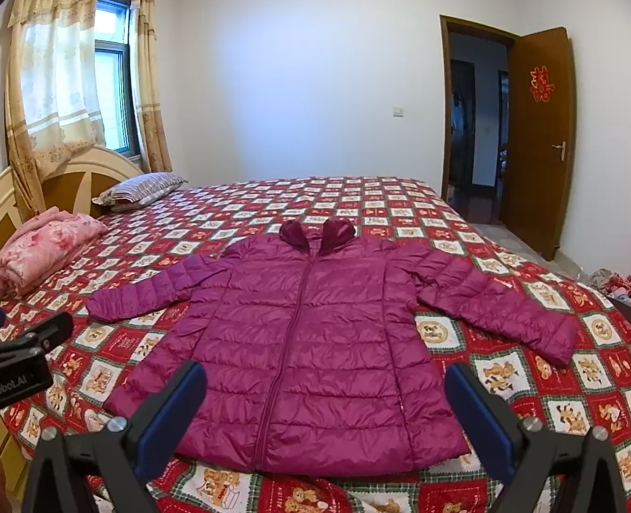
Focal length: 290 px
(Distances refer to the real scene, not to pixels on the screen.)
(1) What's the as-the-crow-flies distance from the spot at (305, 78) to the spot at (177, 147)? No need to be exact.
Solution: approximately 1.3 m
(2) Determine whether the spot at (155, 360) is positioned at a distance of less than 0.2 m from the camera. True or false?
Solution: false
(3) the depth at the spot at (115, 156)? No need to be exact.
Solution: approximately 1.5 m
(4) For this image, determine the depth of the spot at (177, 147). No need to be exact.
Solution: approximately 2.3 m
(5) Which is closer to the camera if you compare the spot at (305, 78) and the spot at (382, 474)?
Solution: the spot at (382, 474)
